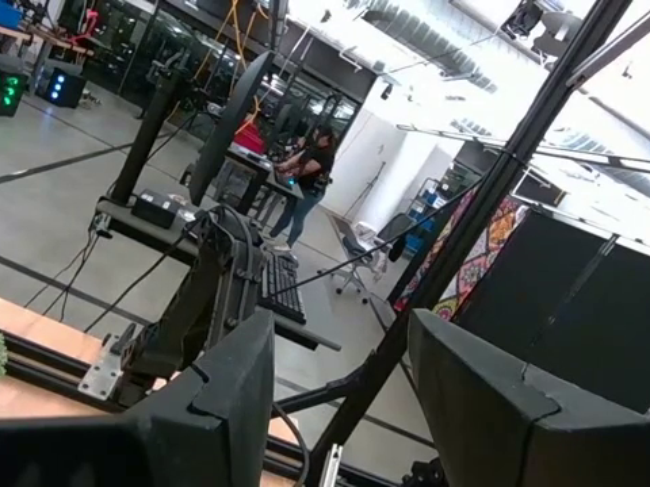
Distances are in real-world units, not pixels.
Query: how far the spot at pixel (49, 401) from the spot at pixel (294, 46)
Round it.
Result: approx 5.2 m
Query: Range to the spot at pixel (2, 112)? Round it.
Result: Around 4.4 m.
Query: Can you measure the spot at pixel (186, 309) to the spot at pixel (2, 112)? Round it.
Result: 5.1 m
Query: Who is nearer to the camera, the spot at pixel (294, 46) or the spot at pixel (186, 309)?
Result: The spot at pixel (186, 309).
Query: What's nearer the camera in this picture, the spot at pixel (75, 238) or the spot at pixel (49, 401)?
Result: The spot at pixel (49, 401) is the nearer one.
Query: How far does the spot at pixel (638, 353) lie from the point of view of this shot? Round it.
Result: 2.6 m.
